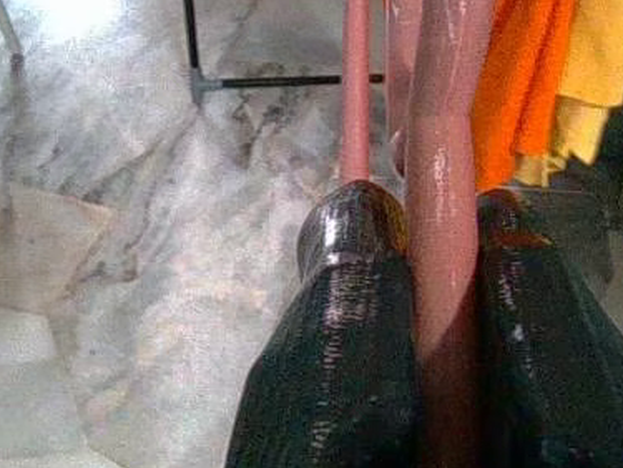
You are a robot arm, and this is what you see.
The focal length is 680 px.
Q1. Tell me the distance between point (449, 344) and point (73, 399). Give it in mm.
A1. about 860 mm

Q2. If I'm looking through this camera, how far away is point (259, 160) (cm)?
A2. about 110.4 cm

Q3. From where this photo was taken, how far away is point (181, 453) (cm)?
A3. about 81.3 cm

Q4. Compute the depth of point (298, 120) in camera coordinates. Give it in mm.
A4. about 1168 mm

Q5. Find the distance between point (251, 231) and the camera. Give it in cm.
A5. about 100.9 cm

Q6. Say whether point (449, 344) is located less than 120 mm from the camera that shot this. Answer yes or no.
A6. yes

